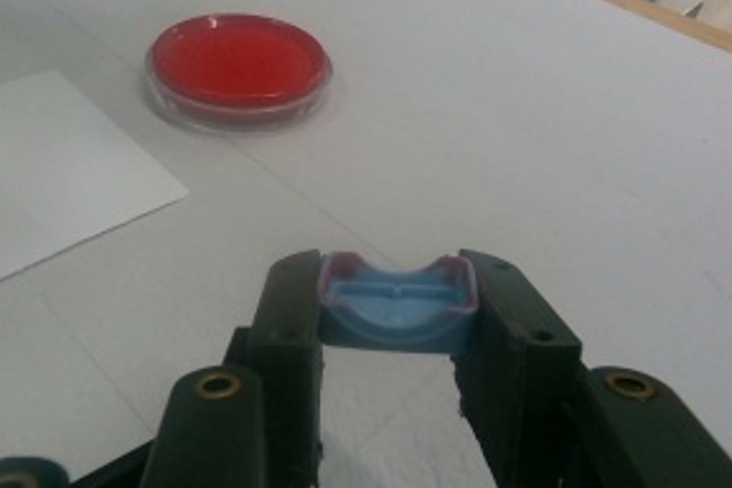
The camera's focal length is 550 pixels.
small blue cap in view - YES
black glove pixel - not in view
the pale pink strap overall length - not in the image
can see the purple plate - NO
